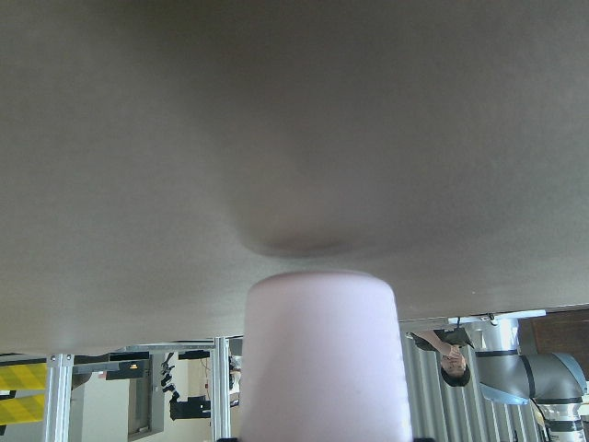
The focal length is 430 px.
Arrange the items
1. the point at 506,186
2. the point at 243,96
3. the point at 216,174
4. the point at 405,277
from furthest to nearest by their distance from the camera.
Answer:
the point at 405,277 > the point at 506,186 > the point at 216,174 > the point at 243,96

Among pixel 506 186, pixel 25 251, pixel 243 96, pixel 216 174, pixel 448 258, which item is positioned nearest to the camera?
pixel 243 96

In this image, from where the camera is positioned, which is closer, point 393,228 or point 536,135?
point 536,135

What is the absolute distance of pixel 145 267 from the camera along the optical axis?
0.164 meters

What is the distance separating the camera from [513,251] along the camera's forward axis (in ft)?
0.635

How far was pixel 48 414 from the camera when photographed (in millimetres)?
744

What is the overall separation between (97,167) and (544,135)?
85mm

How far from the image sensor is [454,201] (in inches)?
4.57

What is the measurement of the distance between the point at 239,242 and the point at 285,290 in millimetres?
27

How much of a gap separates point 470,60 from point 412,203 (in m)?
0.060

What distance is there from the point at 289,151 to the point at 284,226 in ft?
0.159

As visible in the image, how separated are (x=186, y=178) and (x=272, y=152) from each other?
0.020 metres

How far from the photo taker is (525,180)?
0.344 ft

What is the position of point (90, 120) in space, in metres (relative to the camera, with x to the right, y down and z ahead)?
(-0.031, -0.016, 0.065)

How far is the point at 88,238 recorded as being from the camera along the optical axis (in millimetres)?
123

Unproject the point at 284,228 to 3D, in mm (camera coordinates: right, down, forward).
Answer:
(-3, 2, 128)

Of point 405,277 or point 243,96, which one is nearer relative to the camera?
point 243,96

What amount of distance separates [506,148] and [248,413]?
0.309 feet

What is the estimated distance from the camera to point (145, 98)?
0.200 ft

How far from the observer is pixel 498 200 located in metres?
0.118

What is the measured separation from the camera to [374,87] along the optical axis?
0.204 ft

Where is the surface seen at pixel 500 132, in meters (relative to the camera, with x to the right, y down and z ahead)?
(0.038, -0.017, 0.079)

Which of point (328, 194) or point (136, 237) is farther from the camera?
point (136, 237)
